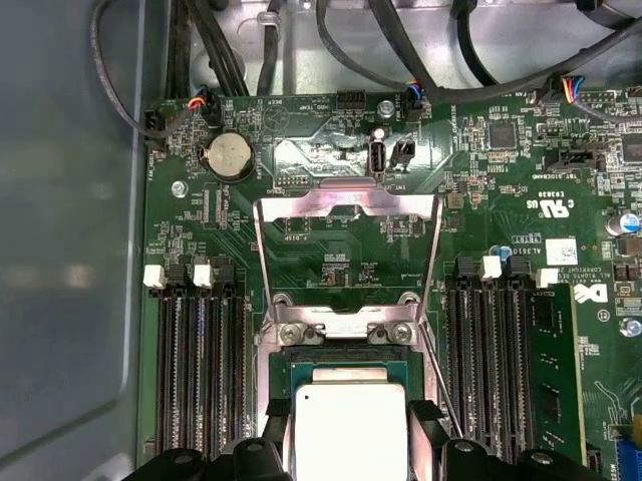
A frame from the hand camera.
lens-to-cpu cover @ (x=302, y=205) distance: 13 cm
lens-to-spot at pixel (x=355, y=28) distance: 20 cm
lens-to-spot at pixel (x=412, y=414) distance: 14 cm
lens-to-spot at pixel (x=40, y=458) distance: 12 cm
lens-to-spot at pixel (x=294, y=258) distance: 18 cm
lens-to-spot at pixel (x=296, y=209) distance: 13 cm
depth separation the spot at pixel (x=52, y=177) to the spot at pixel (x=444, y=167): 5 cm
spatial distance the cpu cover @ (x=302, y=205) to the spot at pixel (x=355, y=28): 12 cm
